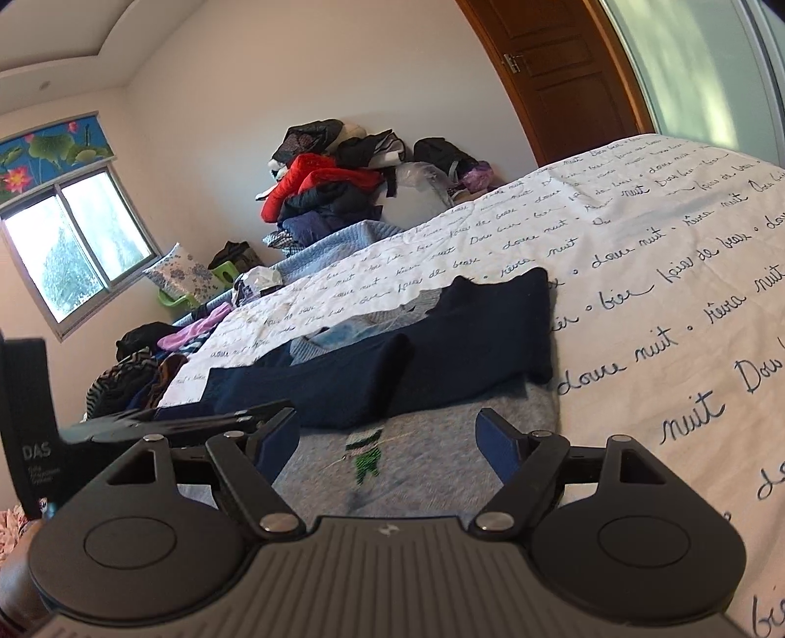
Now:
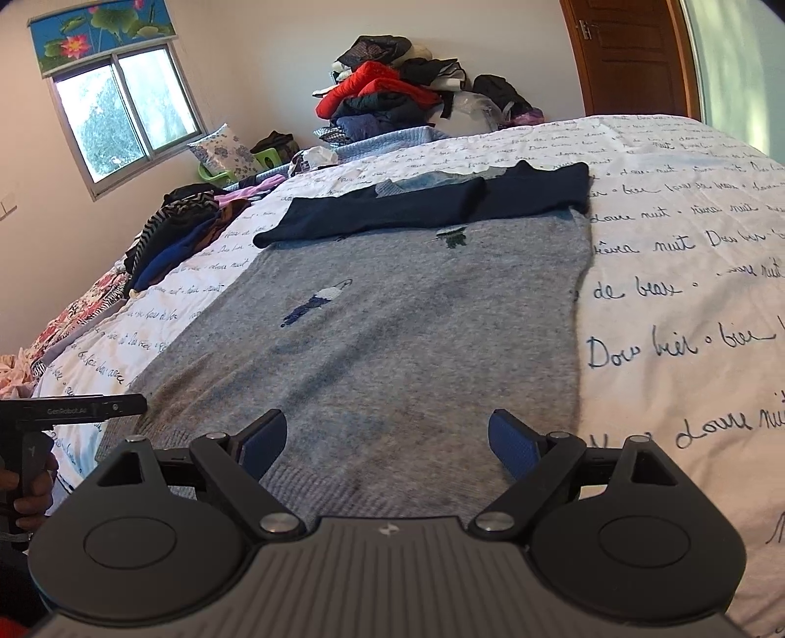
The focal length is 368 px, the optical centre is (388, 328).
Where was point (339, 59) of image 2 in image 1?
[273, 157]
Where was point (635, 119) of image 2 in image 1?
[589, 156]
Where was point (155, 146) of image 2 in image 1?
[112, 276]
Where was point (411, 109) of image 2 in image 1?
[354, 196]
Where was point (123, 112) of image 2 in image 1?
[75, 244]
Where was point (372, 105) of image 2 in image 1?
[313, 201]
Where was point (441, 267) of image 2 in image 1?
hidden
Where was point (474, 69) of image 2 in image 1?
[410, 136]
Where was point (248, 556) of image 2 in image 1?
on the gripper
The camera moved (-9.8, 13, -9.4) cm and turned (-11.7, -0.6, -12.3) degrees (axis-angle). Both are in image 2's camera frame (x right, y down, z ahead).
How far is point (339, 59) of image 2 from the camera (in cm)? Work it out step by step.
Same point in image 1: (273, 157)
Lens distortion: too large to triangulate
Estimated depth ≈ 188.8 cm
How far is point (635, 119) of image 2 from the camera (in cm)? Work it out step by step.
Same point in image 1: (589, 156)
Lens distortion: too large to triangulate
Estimated depth ≈ 59.5 cm
